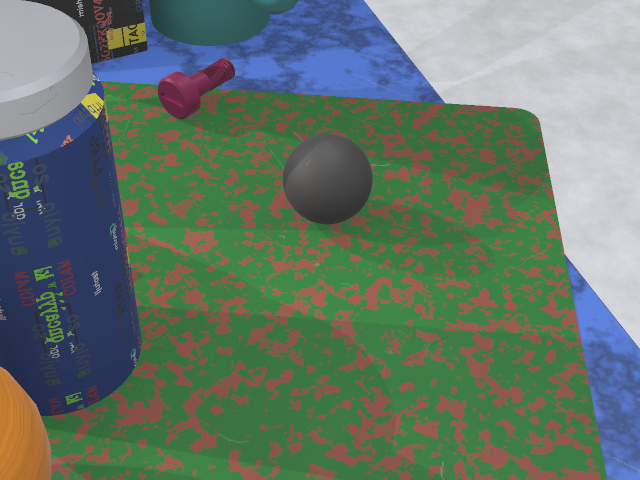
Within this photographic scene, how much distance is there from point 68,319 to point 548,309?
0.193 meters

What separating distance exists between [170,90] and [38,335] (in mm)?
196

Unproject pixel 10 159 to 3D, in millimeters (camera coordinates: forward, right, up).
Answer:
(249, -85, 22)

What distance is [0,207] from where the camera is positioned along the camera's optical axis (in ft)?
0.845

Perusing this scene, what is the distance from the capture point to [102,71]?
1.644ft

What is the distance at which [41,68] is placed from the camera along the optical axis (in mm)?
248

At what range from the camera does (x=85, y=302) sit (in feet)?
0.968

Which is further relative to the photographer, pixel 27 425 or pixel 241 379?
pixel 241 379

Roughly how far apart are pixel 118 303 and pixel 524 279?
17.4 cm

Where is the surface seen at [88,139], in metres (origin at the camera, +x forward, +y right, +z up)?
(0.264, -0.067, 0.029)

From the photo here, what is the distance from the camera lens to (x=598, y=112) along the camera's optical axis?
157.8 centimetres

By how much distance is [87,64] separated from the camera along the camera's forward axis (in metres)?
0.261

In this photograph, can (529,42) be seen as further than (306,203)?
Yes

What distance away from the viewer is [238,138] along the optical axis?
458 millimetres

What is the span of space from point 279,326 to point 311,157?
74 mm

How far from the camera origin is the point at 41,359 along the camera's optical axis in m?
0.301

